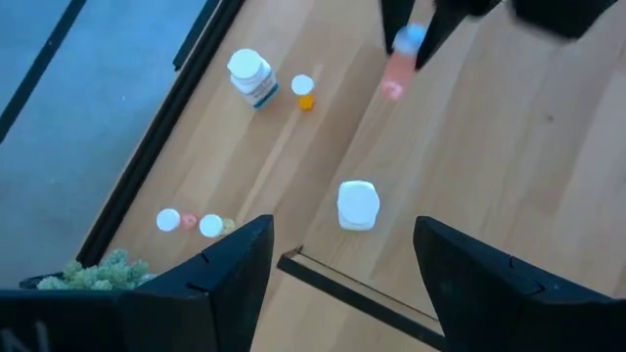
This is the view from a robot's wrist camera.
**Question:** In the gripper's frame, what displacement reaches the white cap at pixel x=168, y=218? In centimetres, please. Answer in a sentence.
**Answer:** It's 18.8 cm to the left, 11.8 cm down and 24.3 cm forward.

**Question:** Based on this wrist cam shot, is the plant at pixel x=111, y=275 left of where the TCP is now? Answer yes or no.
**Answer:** Yes

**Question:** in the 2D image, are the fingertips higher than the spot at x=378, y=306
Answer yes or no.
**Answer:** Yes.

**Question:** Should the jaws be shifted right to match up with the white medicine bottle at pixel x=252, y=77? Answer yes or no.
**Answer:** No

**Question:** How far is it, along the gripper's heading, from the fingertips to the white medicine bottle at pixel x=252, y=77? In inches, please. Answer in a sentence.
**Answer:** Projected onto the approach axis, the distance from the fingertips to the white medicine bottle at pixel x=252, y=77 comes to 12.0 in.

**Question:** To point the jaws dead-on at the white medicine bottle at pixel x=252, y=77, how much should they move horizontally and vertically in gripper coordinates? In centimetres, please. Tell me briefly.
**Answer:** Shift 8.8 cm to the left and 4.1 cm up.

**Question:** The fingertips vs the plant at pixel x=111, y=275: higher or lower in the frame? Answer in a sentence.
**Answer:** The fingertips are higher in the frame.

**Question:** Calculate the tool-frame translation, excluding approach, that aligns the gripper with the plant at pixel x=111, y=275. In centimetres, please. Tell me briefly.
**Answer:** Shift 22.2 cm to the left and 14.9 cm down.

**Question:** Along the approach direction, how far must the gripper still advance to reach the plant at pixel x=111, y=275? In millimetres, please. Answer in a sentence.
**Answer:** Projected onto the approach axis, the distance from the fingertips to the plant at pixel x=111, y=275 comes to 175 mm.

